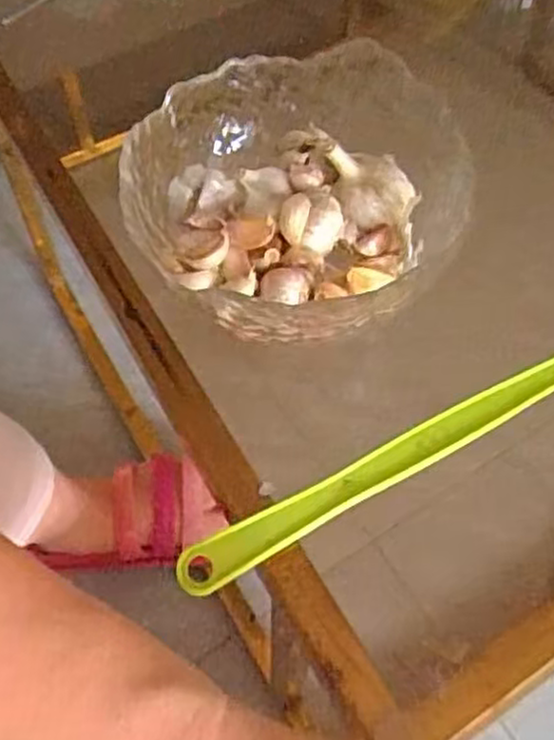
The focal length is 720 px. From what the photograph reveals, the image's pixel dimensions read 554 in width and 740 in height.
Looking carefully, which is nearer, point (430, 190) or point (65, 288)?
point (430, 190)

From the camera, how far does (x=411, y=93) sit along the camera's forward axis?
417mm

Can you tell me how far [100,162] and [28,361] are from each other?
32.2cm

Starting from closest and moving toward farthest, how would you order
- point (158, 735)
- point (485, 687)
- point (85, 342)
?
point (158, 735)
point (485, 687)
point (85, 342)

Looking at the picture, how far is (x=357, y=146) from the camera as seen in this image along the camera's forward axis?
1.532 feet

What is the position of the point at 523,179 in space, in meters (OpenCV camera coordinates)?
(0.366, -0.286, 1.070)

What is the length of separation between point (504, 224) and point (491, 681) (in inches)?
32.31

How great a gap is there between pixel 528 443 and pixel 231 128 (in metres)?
0.563

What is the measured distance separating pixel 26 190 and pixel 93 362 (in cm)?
22.2

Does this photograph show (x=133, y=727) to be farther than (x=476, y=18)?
No

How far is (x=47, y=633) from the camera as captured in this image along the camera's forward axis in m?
0.241

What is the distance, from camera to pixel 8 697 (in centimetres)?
23.6

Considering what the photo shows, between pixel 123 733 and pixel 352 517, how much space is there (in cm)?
57.7

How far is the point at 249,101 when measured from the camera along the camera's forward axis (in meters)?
0.446

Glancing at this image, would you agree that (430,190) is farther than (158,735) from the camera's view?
Yes

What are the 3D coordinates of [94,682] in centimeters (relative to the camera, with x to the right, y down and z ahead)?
(-5.7, 9.4, 23.6)

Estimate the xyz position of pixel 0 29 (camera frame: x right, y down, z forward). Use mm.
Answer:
(-328, -402, 794)

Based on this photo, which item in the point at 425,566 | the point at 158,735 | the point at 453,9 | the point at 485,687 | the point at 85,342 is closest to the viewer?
the point at 158,735

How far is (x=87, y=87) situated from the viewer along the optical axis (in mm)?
1040

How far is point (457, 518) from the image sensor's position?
31.36 inches

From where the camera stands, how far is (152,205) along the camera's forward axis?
42.1 centimetres

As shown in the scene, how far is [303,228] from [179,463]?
1.363ft

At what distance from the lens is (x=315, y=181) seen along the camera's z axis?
418 millimetres
